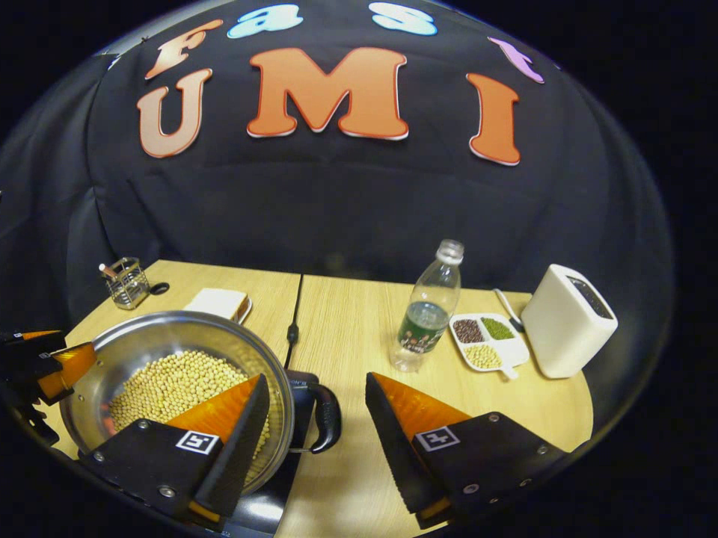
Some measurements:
The Euclidean distance from point (246, 270) to the wooden desk at (357, 329) measures 29.5 centimeters.
The depth of point (477, 392) is 26.9 centimeters.
Measured in 3D, the distance from point (434, 145) to point (477, 392) is 46.2 centimeters.
From the viewpoint of this photo, point (351, 169) is 41.3 centimeters away.
The image puts point (385, 425) at a depth of 9.7 centimeters.
The distance between the lens and the wooden desk at (357, 329) is 37.1 centimeters.
